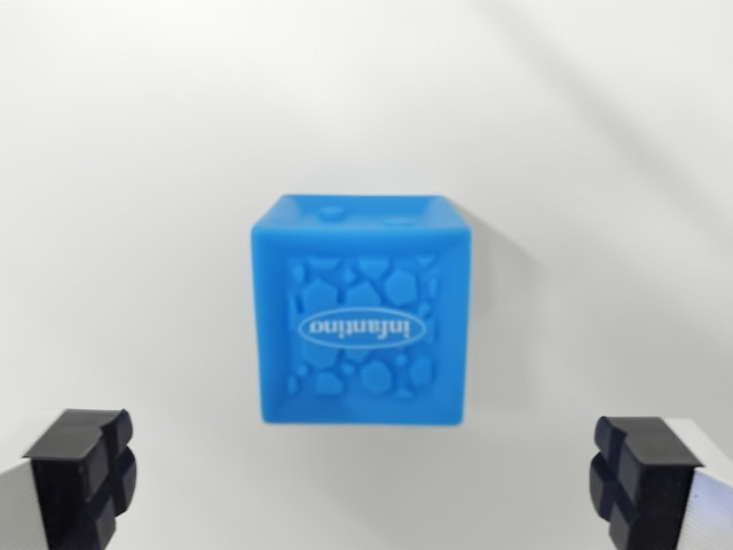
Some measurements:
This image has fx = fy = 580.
the surface at (677, 76) distance from the surface at (336, 122): 0.105 metres.
the surface at (128, 89) z distance from camera: 0.178 metres.
which nearer the surface at (348, 472) or the surface at (360, 190): The surface at (360, 190).
